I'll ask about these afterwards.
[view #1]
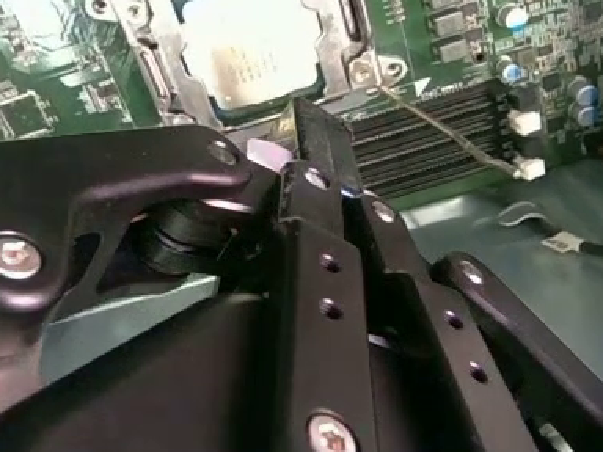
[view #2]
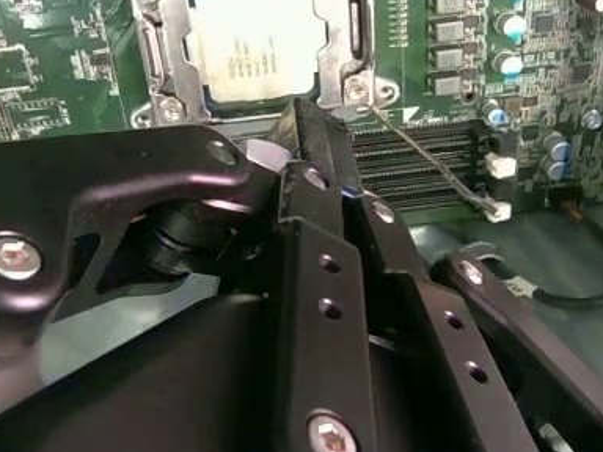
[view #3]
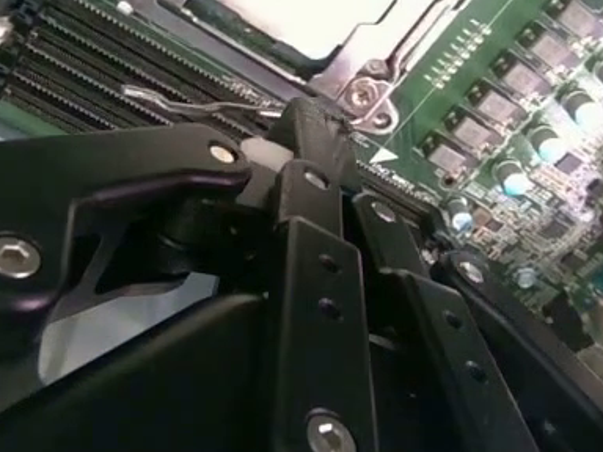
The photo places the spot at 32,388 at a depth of 69 millimetres.
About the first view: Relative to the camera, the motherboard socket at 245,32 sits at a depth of 213 millimetres.
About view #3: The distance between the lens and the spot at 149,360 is 72 millimetres.
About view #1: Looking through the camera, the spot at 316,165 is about 134 millimetres away.
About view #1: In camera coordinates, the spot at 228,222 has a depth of 113 millimetres.
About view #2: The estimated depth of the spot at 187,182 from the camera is 101 millimetres.
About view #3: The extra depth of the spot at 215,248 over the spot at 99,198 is 25 millimetres.
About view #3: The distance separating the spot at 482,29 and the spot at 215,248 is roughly 106 millimetres.
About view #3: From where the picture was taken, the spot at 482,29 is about 171 millimetres away.
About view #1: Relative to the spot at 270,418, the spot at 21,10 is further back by 144 millimetres.
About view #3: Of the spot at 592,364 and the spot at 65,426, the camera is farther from the spot at 592,364.
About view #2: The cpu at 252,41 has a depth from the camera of 215 millimetres.
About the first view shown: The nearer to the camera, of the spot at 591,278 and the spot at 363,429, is the spot at 363,429.
